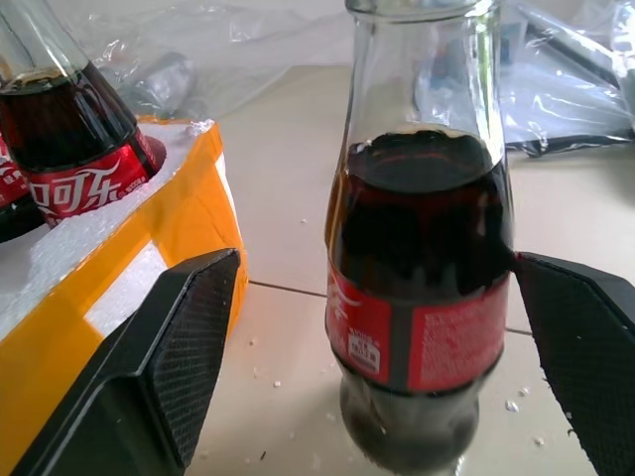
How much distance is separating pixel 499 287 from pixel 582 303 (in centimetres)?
2.3

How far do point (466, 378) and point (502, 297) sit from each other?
0.024m

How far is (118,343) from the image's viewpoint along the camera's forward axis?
6.2cm

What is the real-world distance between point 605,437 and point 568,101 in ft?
1.069

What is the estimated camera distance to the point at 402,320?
92 mm

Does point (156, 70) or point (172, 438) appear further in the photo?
point (156, 70)

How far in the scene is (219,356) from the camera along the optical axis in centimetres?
8.7

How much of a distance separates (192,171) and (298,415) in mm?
122

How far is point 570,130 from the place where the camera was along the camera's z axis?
0.305 m

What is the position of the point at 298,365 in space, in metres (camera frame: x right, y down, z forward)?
(-0.008, 0.065, 0.200)

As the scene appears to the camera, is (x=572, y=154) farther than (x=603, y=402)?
Yes

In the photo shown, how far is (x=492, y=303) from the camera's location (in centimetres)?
9.5

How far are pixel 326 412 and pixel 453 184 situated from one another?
0.446 feet

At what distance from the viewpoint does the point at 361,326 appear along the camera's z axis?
100 millimetres

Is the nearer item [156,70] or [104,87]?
[104,87]

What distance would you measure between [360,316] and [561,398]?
1.76 inches

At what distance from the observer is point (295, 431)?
176 millimetres

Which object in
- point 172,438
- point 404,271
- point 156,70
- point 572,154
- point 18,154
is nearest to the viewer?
point 172,438

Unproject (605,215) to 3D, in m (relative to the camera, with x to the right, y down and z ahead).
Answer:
(0.188, -0.014, 0.249)

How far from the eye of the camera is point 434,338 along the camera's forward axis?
9.4cm

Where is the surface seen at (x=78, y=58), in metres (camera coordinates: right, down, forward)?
(-0.091, -0.070, 0.150)

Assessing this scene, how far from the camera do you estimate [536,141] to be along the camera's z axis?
304mm

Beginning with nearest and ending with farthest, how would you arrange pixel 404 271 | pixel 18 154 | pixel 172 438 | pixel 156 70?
pixel 172 438, pixel 404 271, pixel 18 154, pixel 156 70
